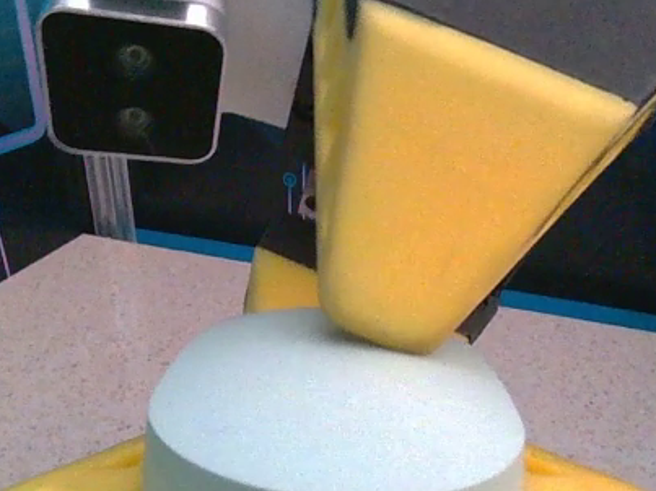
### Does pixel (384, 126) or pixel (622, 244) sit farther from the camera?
pixel (622, 244)

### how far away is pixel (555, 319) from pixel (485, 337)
8.6 centimetres

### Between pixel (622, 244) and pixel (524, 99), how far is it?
64.4 centimetres

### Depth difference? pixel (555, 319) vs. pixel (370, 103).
57.3 centimetres

